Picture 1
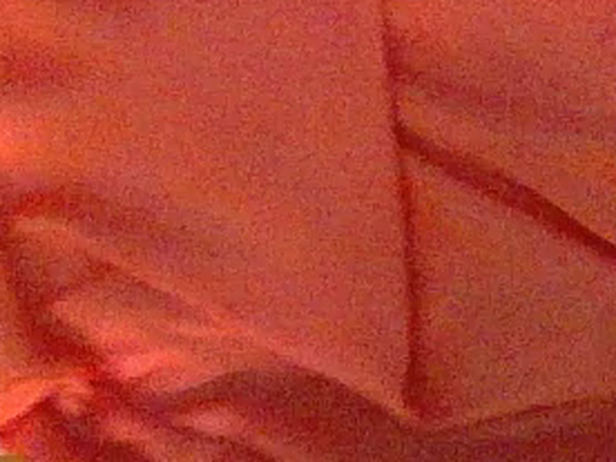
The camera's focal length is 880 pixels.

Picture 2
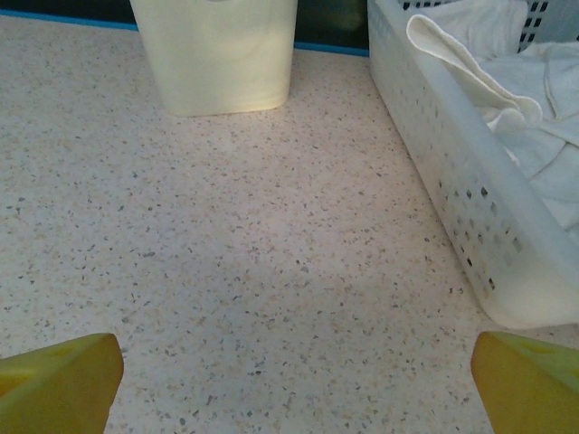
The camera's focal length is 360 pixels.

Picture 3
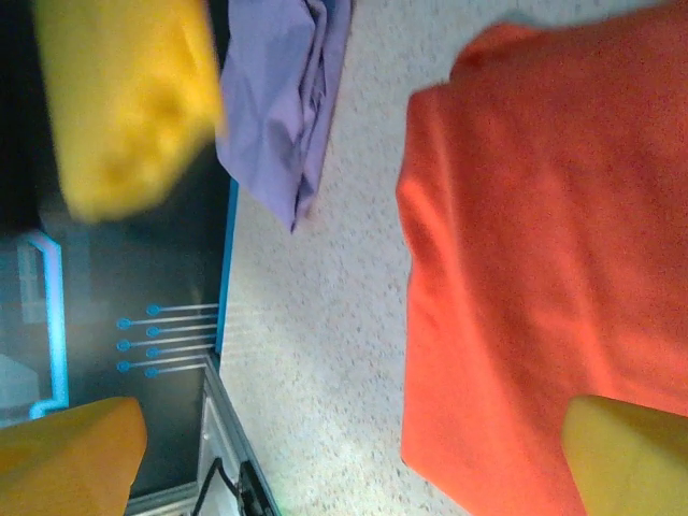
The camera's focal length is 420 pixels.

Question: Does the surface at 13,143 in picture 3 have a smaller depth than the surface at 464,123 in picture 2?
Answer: Yes.

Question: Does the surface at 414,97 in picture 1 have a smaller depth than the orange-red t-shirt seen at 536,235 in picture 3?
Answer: Yes.

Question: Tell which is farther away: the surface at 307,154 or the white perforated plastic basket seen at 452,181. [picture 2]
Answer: surface at 307,154

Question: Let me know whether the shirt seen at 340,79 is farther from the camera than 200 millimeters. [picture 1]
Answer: No.

